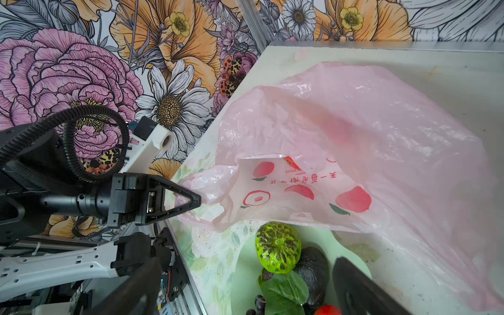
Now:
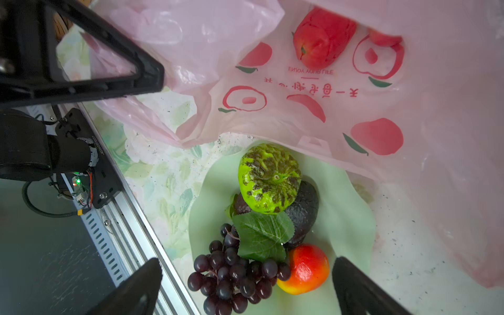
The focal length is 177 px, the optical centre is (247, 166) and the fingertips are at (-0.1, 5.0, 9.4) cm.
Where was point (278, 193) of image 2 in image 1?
[279, 252]
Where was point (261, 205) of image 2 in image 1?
[270, 264]
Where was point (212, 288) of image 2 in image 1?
out of view
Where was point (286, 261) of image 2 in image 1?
out of view
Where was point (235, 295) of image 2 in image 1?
out of view
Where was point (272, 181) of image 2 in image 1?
[274, 245]
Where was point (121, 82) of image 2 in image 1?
[184, 206]
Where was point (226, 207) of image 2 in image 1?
[257, 279]
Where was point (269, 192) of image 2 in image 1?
[273, 252]
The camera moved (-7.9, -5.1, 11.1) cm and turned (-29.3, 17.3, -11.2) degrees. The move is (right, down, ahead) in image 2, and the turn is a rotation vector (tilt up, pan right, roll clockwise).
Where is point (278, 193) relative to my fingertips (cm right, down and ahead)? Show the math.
Match in image 1: (279, 252)
Lens distortion: small
Corrected for the turn = (279, 252) rotated by (29.3, -17.3, 11.2) degrees = (217, 154)
Disparity in x = 217 - 278 = -61 px
Pixels from centre = 217 - 247 = -30 px
Depth = (focal length * move right - pixels from centre * move ahead) / disparity = (177 * (-7.9) - (-30) * 11.1) / (-61) = (-1398.3 - (-333)) / (-61) = -1065.3 / (-61) = 17.5 cm
Right of the camera ~ 3.1 cm
Down from the camera ~ 2.5 cm
Offset = (right, down, depth) - fingertips = (3.1, 2.5, 17.5) - (-0.1, 5.0, 9.4) = (3.2, -2.5, 8.1) cm
Would closing now pinch that exact spot? no
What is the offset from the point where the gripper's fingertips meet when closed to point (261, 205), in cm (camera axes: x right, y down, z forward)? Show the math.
Match in image 1: (270, 264)
Lens distortion: small
Corrected for the turn = (270, 264) rotated by (29.3, -17.3, 11.2) degrees = (207, 163)
Disparity in x = 207 - 261 = -54 px
Pixels from centre = 207 - 247 = -40 px
Depth = (focal length * move right - pixels from centre * move ahead) / disparity = (177 * (-7.9) - (-40) * 11.1) / (-54) = (-1398.3 - (-444)) / (-54) = -954.3 / (-54) = 17.7 cm
Right of the camera ~ 1.4 cm
Down from the camera ~ 3.6 cm
Offset = (right, down, depth) - fingertips = (1.4, 3.6, 17.7) - (-0.1, 5.0, 9.4) = (1.5, -1.4, 8.3) cm
Would closing now pinch that exact spot? no
